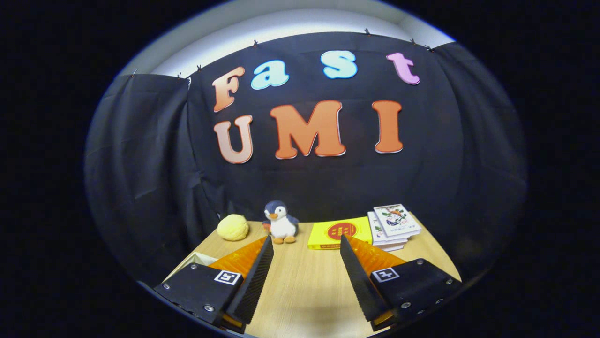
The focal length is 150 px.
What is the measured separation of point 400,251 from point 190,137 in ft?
5.051

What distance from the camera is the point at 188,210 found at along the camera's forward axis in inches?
34.99

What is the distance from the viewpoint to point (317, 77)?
636 mm

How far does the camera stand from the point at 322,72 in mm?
619

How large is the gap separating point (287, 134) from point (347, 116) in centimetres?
32.1

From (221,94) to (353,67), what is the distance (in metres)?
0.843

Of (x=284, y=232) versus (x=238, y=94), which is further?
(x=238, y=94)

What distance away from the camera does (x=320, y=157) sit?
0.766 m

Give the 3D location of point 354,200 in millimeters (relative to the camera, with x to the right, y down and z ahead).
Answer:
(269, 157, 788)

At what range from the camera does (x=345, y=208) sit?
2.673ft

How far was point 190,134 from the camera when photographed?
0.937 meters

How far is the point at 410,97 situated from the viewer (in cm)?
55.3

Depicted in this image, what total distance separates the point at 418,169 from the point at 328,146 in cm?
50.9

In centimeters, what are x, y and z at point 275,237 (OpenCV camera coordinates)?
(-13.4, 32.7, 64.1)

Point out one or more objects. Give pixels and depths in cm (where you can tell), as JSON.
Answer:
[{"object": "penguin plush", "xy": [280, 222], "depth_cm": 64.1}, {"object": "yellow round plush", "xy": [233, 227], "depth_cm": 63.1}, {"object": "light wooden table", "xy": [304, 281], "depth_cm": 40.1}, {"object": "flat yellow book", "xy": [338, 233]}]

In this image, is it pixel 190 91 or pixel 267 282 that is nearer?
pixel 267 282

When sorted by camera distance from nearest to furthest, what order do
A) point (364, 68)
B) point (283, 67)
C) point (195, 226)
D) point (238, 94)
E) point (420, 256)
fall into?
point (420, 256) < point (364, 68) < point (283, 67) < point (238, 94) < point (195, 226)

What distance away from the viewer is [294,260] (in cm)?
51.6
